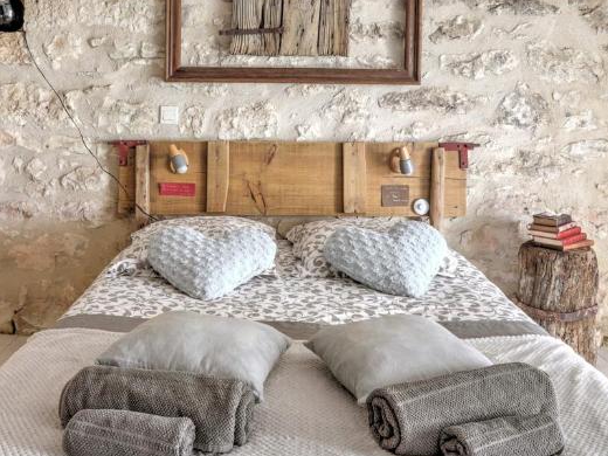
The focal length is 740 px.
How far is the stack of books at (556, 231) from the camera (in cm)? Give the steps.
Opposite edges: (528, 235), (591, 240)
Real span ≈ 26.2 cm
Span in pixels = √((591 − 528)² + (240 − 235)²) = 63 px
Depth = focal length × real span ÷ span in pixels = 740 × 26.2 ÷ 63 = 307.7 cm
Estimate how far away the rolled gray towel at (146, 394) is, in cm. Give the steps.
Opposite edges: (60, 392), (252, 419)
Real span ≈ 38.4 cm
Span in pixels = √((252 − 60)² + (419 − 392)²) = 194 px
Depth = focal length × real span ÷ span in pixels = 740 × 38.4 ÷ 194 = 146.5 cm
